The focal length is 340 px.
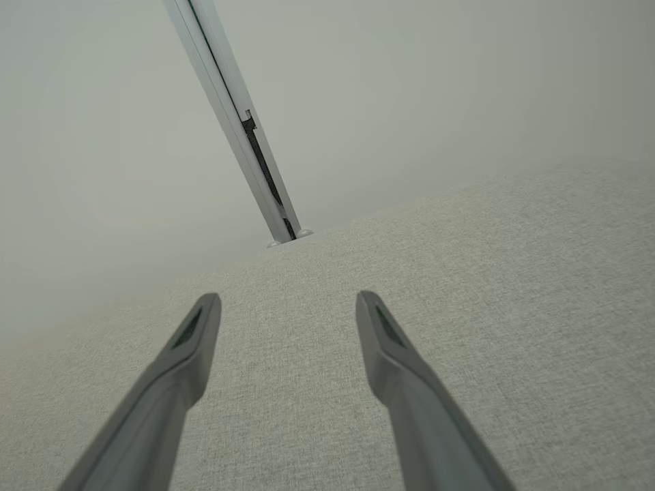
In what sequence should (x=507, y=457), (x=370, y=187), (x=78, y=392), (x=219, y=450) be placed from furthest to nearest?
(x=370, y=187) > (x=78, y=392) > (x=219, y=450) > (x=507, y=457)

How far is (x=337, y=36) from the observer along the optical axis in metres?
0.587

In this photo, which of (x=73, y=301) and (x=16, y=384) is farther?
(x=73, y=301)

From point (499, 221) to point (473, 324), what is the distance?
141 mm

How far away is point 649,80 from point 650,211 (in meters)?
0.561

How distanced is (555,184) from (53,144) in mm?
796

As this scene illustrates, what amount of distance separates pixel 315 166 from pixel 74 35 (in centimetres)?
46.8

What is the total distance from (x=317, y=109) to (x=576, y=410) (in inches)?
23.16

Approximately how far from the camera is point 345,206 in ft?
2.423

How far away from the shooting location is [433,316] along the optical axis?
25.0 centimetres

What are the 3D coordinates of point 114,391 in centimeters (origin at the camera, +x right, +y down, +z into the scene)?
(-19.0, 13.0, 27.0)

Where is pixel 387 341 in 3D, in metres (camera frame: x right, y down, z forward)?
(0.015, 0.024, 0.085)

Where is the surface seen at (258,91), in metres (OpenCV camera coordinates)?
(-0.124, -0.275, 0.612)

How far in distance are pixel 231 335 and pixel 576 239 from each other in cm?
29.2

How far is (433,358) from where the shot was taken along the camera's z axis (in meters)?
0.219

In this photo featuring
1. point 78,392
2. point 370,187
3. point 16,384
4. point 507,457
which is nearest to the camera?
point 507,457

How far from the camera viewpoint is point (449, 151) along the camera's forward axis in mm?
702

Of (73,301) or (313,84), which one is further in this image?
(73,301)

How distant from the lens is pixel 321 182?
2.320ft

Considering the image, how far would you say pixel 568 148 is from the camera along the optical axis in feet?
2.347

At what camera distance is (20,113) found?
0.559 meters

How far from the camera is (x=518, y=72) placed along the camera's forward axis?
25.43 inches

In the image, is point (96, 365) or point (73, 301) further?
point (73, 301)
